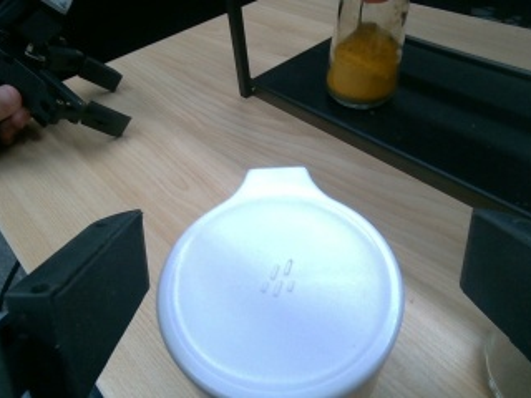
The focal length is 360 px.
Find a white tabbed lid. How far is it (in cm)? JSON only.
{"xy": [279, 302], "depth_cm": 8.2}
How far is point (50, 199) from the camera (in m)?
0.296
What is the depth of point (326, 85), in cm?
36.6
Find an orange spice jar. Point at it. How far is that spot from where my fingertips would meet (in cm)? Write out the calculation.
Where the fingertips would meet: at (296, 220), depth ~ 11.2 cm
Orange spice jar: at (367, 37), depth ~ 28.8 cm
Ahead = object depth - fingertip depth = 28.8 - 11.2 = 17.6 cm
Right of the fingertips ~ 7.1 cm
Down from the fingertips ~ -13.6 cm
Straight-line distance = sqrt(ahead**2 + right**2 + down**2) = sqrt(17.6**2 + 7.1**2 + (-13.6)**2) = 23.3 cm
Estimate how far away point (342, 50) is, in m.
0.305
